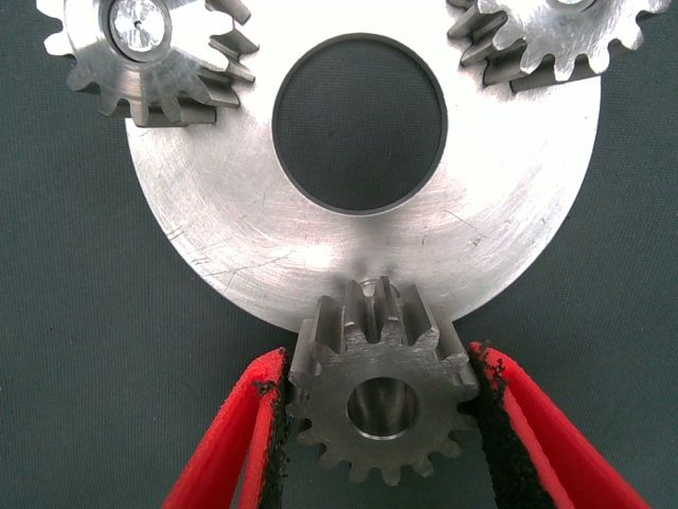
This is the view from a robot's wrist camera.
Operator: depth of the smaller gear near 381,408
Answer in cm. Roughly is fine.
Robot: 9 cm
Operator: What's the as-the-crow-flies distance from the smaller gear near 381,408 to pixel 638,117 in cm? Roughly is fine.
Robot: 12 cm
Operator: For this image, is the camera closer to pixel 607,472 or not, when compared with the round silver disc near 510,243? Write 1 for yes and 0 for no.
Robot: 1
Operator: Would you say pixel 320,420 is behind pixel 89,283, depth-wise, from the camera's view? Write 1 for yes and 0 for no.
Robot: 0
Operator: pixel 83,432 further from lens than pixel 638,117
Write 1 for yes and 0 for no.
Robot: 1
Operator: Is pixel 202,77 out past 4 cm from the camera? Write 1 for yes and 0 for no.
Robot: 1
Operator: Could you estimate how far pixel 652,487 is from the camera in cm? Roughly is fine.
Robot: 16 cm
